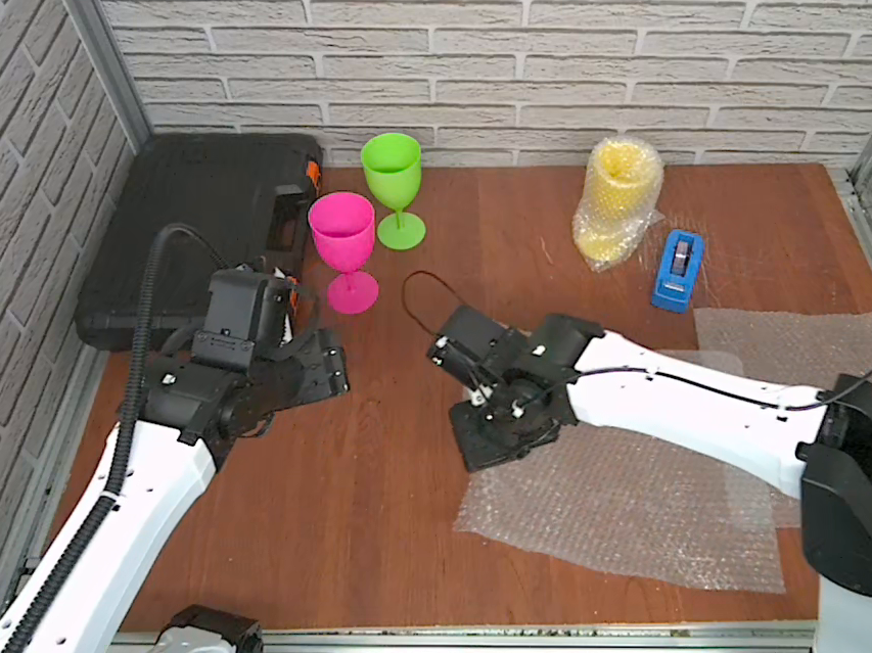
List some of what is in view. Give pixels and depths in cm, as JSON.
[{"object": "yellow plastic wine glass", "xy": [621, 199], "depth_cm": 100.1}, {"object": "green plastic wine glass", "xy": [394, 162], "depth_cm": 104.0}]
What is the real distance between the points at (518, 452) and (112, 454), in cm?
38.5
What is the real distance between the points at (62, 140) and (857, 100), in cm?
116.7
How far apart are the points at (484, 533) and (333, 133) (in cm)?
69.9
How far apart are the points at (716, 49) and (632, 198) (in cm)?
28.0
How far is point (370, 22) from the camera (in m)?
1.061
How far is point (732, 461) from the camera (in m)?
0.513
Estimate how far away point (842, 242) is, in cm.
115.0
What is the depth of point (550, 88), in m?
1.152
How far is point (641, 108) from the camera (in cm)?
118.1
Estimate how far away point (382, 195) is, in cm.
103.8
